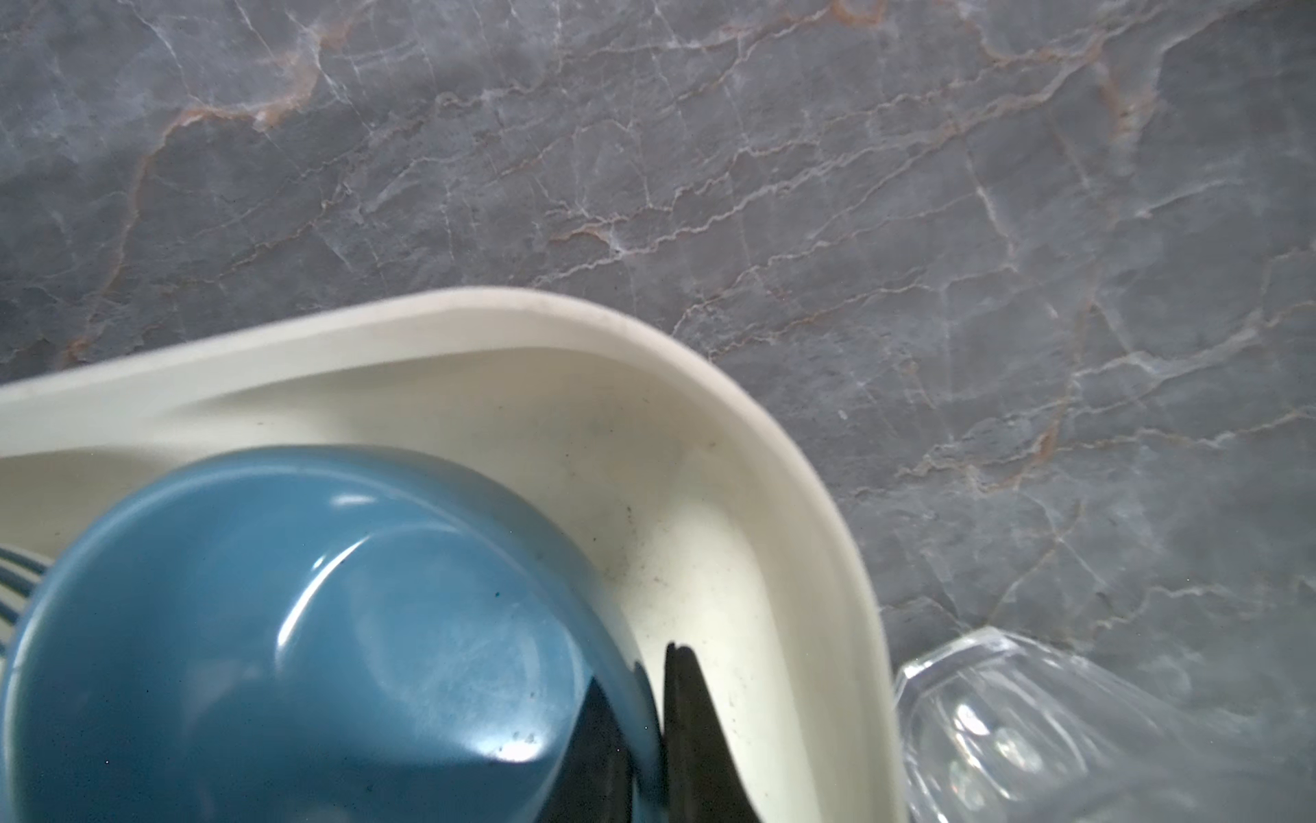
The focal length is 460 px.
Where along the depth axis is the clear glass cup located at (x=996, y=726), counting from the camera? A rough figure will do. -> ~127 millimeters
